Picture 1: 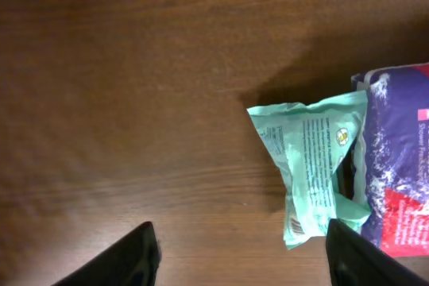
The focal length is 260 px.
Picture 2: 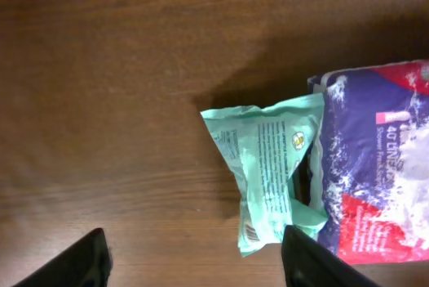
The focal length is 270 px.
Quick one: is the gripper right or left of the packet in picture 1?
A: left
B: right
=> A
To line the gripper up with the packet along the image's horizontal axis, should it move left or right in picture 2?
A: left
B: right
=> B
